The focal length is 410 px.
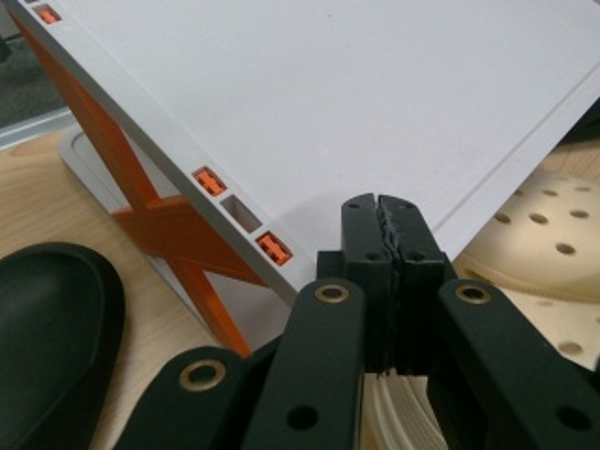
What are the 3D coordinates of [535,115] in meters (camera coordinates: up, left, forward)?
(0.044, -0.093, 0.153)

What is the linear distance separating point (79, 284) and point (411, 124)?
207 millimetres

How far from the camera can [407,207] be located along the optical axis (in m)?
0.097

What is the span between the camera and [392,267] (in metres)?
0.080

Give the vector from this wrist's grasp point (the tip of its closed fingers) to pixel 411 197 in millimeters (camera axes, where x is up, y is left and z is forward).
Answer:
(10, -15, 13)

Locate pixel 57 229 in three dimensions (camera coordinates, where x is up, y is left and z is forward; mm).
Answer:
(-3, 162, 287)

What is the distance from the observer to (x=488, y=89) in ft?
0.514

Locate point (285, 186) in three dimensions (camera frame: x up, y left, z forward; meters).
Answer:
(0.011, 0.004, 0.120)

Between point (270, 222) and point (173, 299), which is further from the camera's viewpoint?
point (173, 299)

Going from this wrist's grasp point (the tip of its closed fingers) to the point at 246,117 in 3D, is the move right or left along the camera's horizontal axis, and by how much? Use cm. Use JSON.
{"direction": "left", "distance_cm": 3.6}

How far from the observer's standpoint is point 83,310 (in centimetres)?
23.6

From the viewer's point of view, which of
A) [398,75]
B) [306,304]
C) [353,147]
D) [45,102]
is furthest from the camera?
[45,102]

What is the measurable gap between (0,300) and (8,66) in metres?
1.380

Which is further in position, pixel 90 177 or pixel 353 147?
pixel 90 177

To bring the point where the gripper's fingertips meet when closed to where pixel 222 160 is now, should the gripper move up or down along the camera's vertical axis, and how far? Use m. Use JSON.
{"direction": "up", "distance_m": 0.021}

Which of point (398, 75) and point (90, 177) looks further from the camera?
point (90, 177)

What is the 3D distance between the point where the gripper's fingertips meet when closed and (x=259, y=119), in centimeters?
5.2

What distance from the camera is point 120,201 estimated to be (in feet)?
0.951

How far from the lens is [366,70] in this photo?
0.493ft

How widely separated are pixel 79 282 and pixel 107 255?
3.9cm

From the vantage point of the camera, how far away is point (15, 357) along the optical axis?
0.223 m

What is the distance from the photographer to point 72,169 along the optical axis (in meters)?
0.301

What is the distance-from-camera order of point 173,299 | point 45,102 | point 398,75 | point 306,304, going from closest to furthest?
point 306,304 → point 398,75 → point 173,299 → point 45,102

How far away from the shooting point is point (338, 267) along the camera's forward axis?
0.088m

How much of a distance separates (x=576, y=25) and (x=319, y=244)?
0.651 ft
